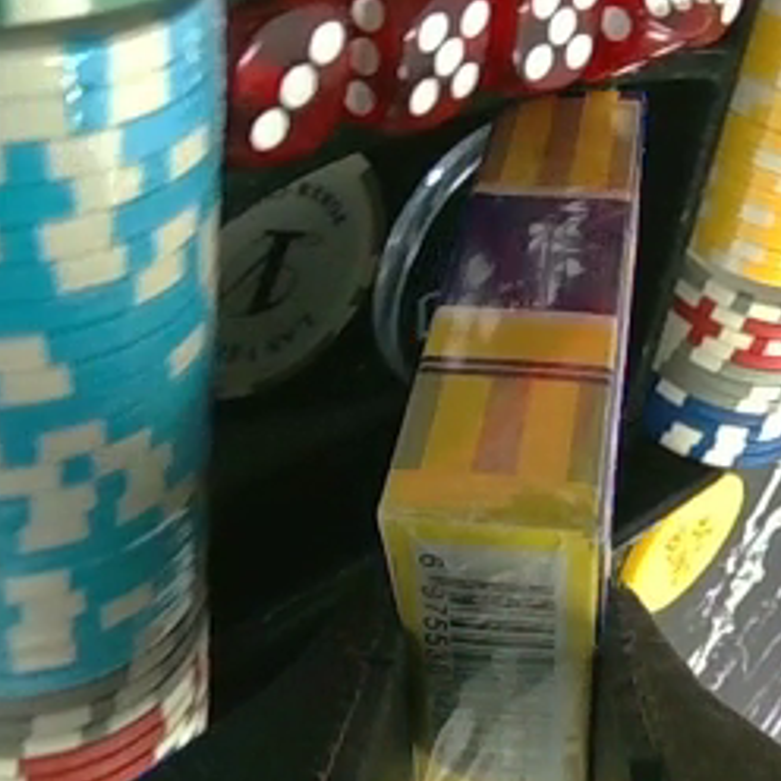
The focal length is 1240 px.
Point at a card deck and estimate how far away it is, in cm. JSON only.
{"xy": [518, 477], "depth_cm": 11.4}
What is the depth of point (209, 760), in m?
0.09
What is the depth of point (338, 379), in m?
0.19
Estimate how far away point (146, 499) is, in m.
0.12
